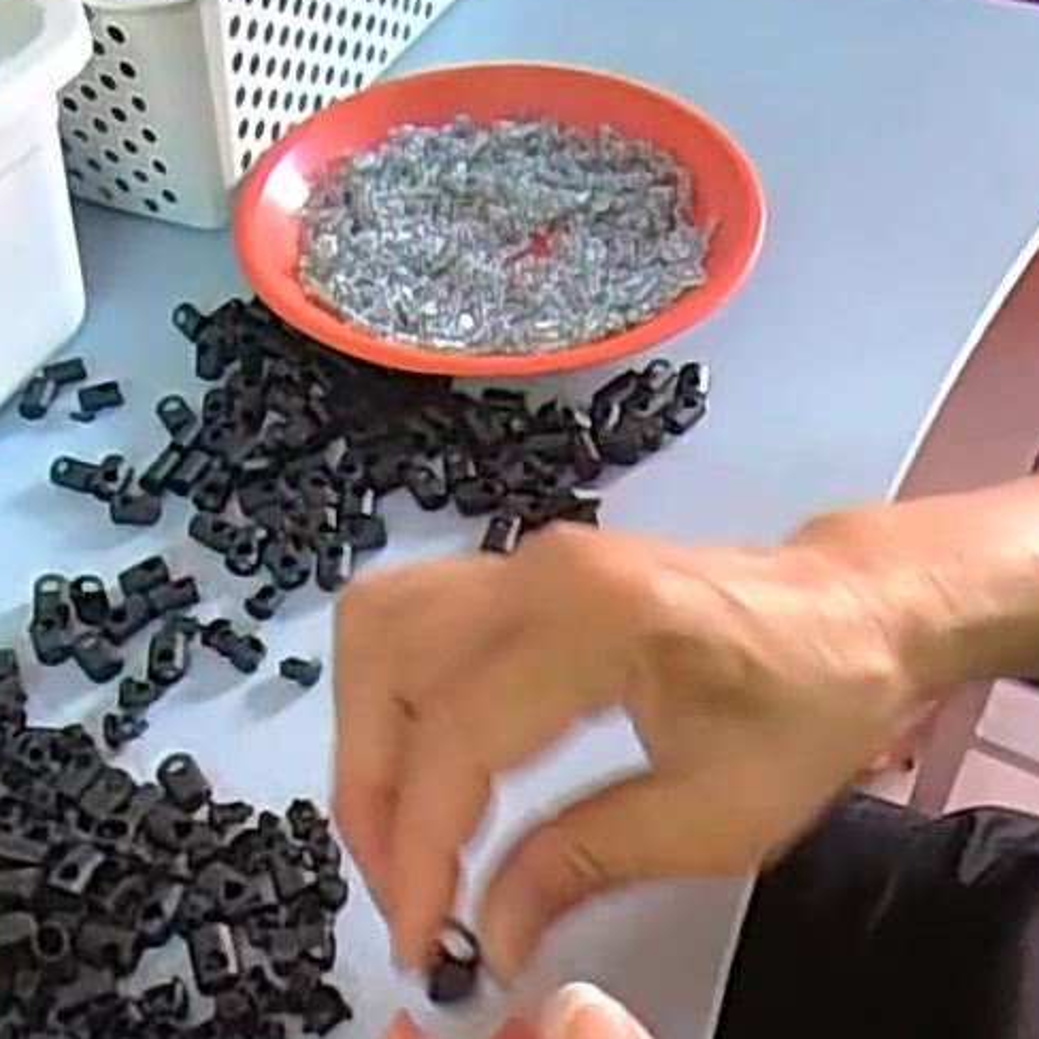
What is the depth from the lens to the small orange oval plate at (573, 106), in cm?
53.6
